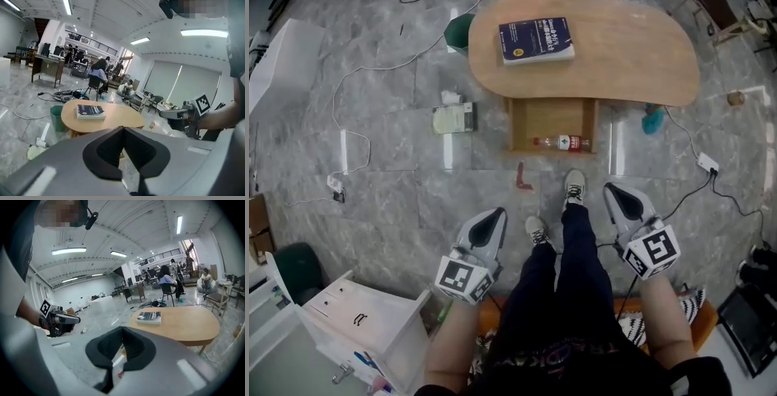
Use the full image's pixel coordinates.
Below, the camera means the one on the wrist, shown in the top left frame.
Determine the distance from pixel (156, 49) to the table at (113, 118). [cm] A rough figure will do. About 407 centimeters.
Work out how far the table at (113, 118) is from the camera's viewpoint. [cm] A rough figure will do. About 76 centimeters.
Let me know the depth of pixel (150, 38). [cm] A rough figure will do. About 236 centimeters.
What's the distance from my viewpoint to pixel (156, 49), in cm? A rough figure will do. About 307 centimeters.
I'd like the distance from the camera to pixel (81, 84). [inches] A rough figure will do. About 102 inches.
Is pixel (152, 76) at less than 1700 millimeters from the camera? No.
